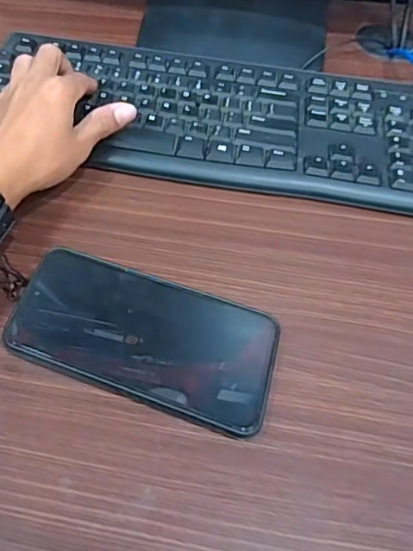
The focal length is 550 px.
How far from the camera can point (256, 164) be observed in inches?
17.35

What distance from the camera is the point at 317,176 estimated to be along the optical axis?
441mm

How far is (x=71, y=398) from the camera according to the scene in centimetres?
33.6

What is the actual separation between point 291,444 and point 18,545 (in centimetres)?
15.7

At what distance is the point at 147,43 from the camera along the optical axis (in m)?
0.539

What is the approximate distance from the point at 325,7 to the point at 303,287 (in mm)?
378

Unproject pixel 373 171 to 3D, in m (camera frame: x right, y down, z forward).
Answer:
(0.126, -0.084, 0.447)

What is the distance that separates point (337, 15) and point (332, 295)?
1.203ft

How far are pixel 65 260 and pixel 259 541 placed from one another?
0.636ft

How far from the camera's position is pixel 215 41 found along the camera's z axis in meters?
0.545

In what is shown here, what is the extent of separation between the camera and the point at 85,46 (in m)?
0.493

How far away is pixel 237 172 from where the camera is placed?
1.444 feet

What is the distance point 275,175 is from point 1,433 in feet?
0.892

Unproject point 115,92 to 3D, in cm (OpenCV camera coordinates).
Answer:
(-8.1, -16.3, 46.3)

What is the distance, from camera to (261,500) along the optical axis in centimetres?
32.3

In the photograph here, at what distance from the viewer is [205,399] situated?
1.120 ft

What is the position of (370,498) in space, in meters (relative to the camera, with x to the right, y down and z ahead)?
(0.082, 0.115, 0.333)

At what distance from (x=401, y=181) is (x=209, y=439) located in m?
0.248
